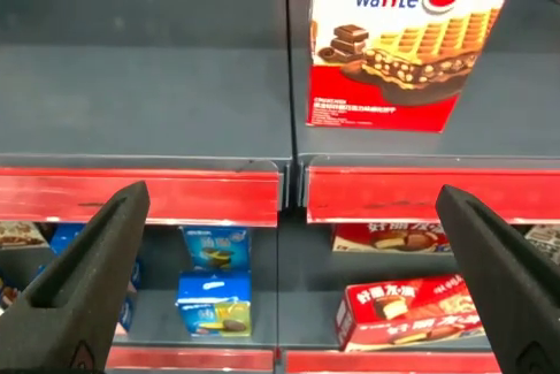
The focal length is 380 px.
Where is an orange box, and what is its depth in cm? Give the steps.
Location: (397, 47)
Edges: (312, 61), (472, 66)
Size in pixels = √((472 - 312)² + (66 - 61)²) = 160 px
Real size ≈ 10.0 cm
Distance = focal length × real size / size in pixels = 380 × 10.0 / 160 = 23.8 cm
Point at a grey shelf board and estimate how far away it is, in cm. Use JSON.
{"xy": [121, 82], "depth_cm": 30.9}
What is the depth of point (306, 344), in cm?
59.0
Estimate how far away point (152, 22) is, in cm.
36.9
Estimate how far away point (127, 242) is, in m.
0.10
